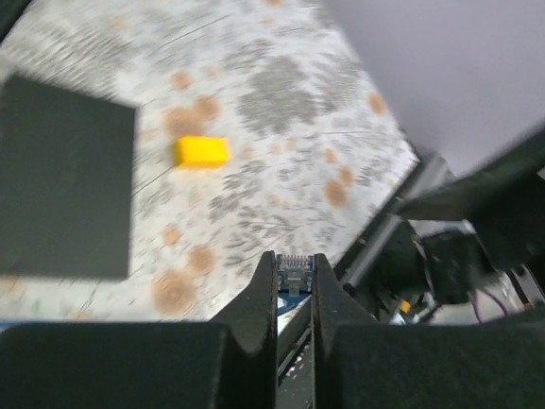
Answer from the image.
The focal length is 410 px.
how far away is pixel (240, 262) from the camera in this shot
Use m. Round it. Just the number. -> 0.43
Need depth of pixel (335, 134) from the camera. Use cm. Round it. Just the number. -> 59
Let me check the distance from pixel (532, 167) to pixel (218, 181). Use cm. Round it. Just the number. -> 31
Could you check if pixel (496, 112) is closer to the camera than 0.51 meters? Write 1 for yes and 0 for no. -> 0
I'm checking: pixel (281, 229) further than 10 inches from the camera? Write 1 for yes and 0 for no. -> 1
